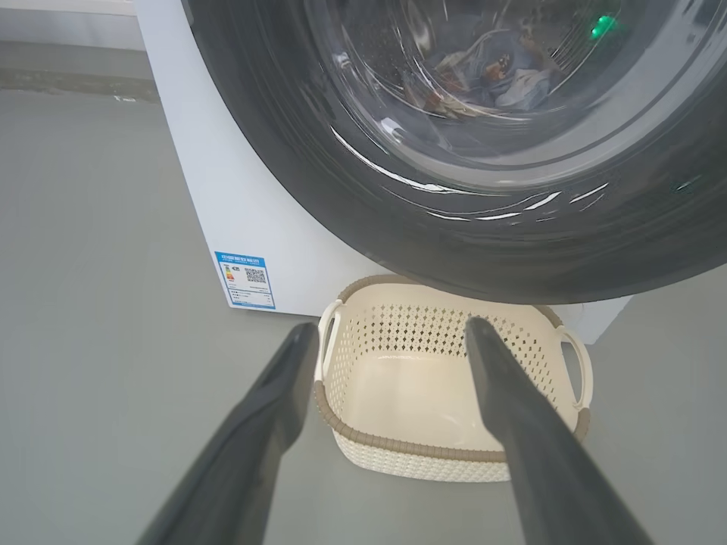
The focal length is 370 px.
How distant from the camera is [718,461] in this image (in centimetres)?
42.1

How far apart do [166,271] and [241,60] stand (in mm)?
463

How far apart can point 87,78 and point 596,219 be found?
1309mm

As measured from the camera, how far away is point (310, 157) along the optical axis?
1.136ft

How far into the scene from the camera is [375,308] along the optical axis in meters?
0.493

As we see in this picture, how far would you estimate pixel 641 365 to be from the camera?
523 millimetres

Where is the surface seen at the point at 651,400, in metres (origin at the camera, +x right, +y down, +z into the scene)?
(0.409, 0.184, 0.483)

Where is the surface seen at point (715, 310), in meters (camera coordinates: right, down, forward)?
(0.653, 0.073, 0.611)

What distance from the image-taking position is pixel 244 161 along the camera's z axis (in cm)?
39.3

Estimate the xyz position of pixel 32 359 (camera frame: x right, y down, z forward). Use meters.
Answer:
(-0.446, 0.118, 0.531)

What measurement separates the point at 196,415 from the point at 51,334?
268 millimetres

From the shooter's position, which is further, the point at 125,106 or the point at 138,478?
the point at 125,106

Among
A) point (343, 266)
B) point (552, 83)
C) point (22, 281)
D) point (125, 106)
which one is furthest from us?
point (125, 106)

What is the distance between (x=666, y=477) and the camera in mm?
410

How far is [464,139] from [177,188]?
0.670m

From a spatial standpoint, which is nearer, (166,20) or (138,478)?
(166,20)

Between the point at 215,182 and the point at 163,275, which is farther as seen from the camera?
the point at 163,275

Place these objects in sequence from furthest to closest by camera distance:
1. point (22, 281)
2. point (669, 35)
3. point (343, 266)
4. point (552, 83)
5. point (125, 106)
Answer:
point (125, 106), point (22, 281), point (343, 266), point (552, 83), point (669, 35)

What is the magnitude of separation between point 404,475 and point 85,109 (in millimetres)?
1265

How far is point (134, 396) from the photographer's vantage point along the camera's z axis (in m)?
0.497

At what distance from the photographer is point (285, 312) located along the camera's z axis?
1.966ft

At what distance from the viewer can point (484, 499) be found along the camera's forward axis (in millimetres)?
402

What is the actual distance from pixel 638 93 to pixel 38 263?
880 millimetres
